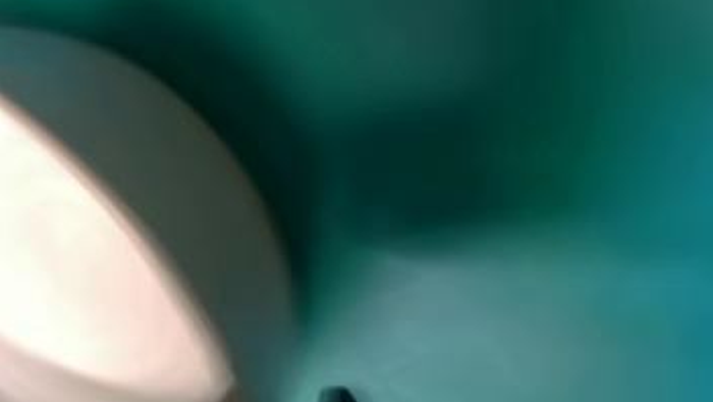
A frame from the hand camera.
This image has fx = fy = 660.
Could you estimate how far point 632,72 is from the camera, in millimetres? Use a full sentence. The distance from the camera to point 632,72 is 99 millimetres.
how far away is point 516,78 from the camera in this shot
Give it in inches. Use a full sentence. The z-distance from the camera to point 516,78 is 4.1 inches.
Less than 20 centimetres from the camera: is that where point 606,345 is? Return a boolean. true
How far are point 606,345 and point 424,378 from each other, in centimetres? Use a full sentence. The straight-line distance between point 606,345 and point 424,378 is 3.3 centimetres.
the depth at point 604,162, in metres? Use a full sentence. The estimated depth of point 604,162 from the camera is 0.105 metres.
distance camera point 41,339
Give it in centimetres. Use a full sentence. From the viewpoint of this photo, point 41,339 is 13.2 centimetres away.
